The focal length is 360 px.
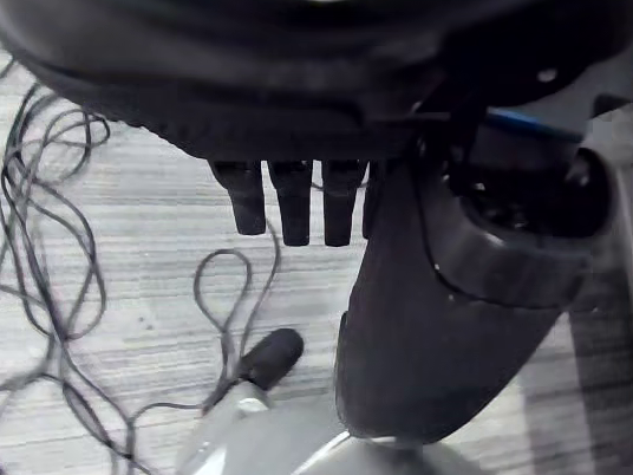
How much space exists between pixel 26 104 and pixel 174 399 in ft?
1.730

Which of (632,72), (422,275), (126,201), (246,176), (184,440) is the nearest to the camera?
(632,72)

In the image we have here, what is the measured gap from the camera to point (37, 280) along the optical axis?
1.850 feet

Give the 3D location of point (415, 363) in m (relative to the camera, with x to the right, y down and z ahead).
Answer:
(0.023, 0.030, 0.079)

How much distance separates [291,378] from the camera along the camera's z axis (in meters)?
0.601

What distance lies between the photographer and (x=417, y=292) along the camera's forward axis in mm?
71

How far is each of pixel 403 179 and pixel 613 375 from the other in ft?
3.218

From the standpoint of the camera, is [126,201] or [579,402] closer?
[126,201]

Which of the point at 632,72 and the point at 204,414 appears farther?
the point at 204,414

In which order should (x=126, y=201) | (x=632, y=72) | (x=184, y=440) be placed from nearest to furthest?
(x=632, y=72) → (x=184, y=440) → (x=126, y=201)

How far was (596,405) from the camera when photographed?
0.702 m

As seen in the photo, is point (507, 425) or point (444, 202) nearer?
point (444, 202)

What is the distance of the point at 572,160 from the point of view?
53 mm

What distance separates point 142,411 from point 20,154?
0.444 metres

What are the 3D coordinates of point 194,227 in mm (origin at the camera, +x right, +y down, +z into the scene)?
(-207, -14, 627)

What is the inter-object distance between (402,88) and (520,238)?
0.030 metres

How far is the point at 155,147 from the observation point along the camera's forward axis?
2.117ft

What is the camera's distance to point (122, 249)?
596 mm

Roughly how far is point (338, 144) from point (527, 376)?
2.689ft

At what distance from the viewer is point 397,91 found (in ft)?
0.162

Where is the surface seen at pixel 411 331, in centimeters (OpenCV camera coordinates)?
(2.1, 2.1, 7.5)

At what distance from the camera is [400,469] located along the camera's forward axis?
0.132 meters
